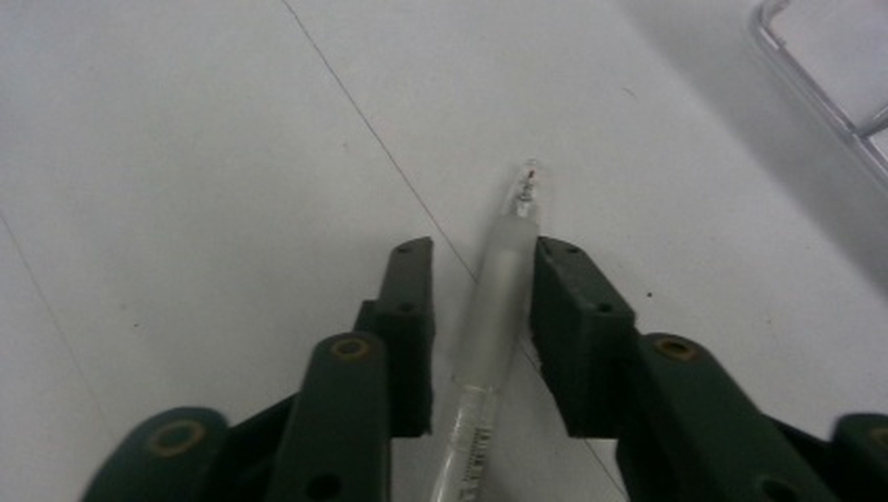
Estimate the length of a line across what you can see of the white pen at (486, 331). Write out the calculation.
Actual size: about 1.2 cm
Edge pixels: (466, 326), (515, 339)
Size in the image = sqrt((515 - 466)^2 + (339 - 326)^2) = 51 px
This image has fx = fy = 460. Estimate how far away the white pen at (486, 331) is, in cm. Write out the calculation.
Distance from the camera = focal length * actual size / size in the image = 460 * 1.2 / 51 = 10.8 cm
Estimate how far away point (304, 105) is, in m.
0.121
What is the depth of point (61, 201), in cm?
11.6
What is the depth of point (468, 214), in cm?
11.5
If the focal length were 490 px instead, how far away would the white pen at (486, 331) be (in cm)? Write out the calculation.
Distance from the camera = focal length * actual size / size in the image = 490 * 1.2 / 51 = 11.5 cm
